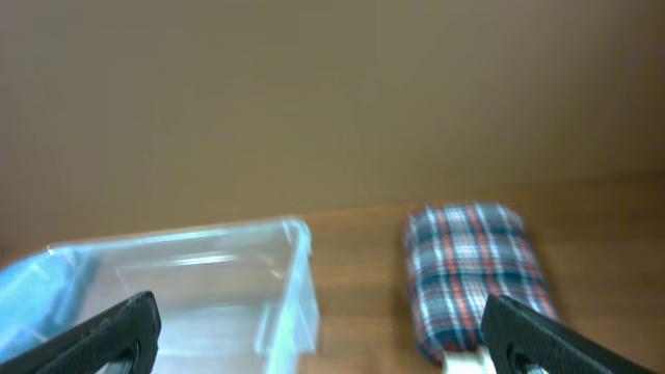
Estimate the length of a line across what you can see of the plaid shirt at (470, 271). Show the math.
Actual size ≈ 16.0 cm
Edge pixels: (408, 294), (531, 250)
Size in pixels = sqrt((531 - 408)^2 + (294 - 250)^2) = 131 px
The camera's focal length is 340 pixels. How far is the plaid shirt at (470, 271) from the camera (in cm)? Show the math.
Depth = focal length * actual size / size in pixels = 340 * 16.0 / 131 = 41.5 cm
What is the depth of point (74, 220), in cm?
71.2
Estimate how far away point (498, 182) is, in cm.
56.2
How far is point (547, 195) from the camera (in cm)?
53.3
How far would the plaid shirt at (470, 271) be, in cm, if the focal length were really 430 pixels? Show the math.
Depth = focal length * actual size / size in pixels = 430 * 16.0 / 131 = 52.5 cm
